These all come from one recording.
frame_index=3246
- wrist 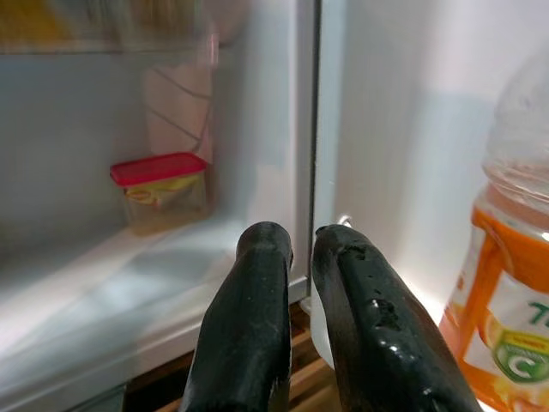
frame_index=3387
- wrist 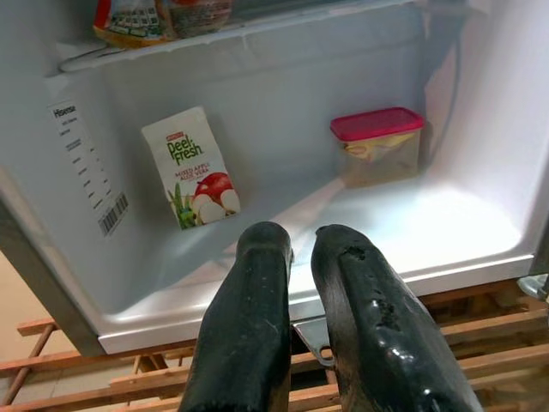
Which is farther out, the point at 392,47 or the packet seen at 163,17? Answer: I think the point at 392,47.
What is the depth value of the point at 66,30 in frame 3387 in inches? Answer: It's roughly 12.7 inches from the lens.
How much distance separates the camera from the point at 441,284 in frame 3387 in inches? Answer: About 11.9 inches from the camera.
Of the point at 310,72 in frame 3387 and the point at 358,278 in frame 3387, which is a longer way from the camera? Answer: Looks like the point at 310,72 in frame 3387.
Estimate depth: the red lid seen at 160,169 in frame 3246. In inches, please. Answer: It's about 15.3 inches away.
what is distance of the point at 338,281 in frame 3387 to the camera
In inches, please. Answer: Depth: 2.9 inches.
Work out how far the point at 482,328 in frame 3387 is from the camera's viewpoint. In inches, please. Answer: The depth is 10.7 inches.
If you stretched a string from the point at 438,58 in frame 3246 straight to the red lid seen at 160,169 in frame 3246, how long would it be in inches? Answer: Estimated: 12.0 inches.
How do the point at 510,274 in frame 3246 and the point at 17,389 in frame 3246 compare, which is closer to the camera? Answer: The point at 510,274 in frame 3246 is the nearer one.
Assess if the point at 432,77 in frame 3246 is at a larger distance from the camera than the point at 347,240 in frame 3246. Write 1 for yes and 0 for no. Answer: 1
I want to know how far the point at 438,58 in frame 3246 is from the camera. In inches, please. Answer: Its depth is about 6.6 inches.
